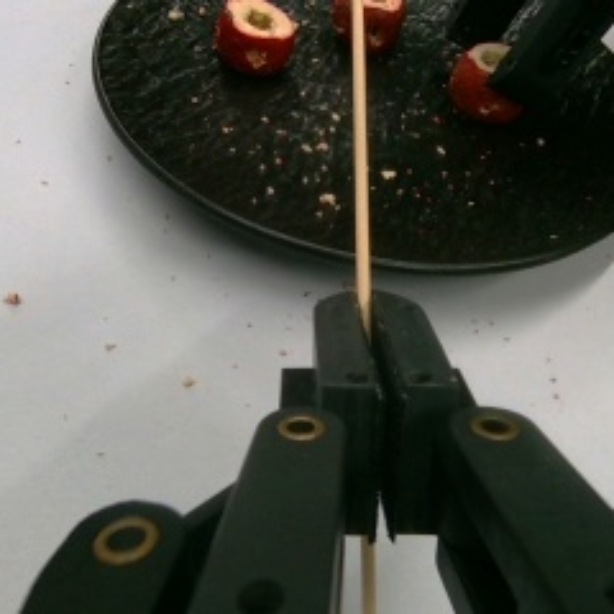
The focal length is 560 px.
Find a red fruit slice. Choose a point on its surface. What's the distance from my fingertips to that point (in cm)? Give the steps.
Where the fingertips would meet: at (352, 344), depth ≈ 11.4 cm
Red fruit slice: at (257, 29), depth ≈ 20.2 cm
Forward = object depth - fingertip depth = 20.2 - 11.4 = 8.8 cm
Right of the fingertips ≈ -2.7 cm
Down from the fingertips ≈ -10.9 cm
Total distance = √(forward² + right² + down²) = √(8.8² + (-2.7)² + (-10.9)²) = 14.3 cm
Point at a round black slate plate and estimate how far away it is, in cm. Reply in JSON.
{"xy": [497, 198], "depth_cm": 18.6}
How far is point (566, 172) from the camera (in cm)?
19.6
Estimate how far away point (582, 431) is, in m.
0.15
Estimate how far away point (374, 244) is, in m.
0.16
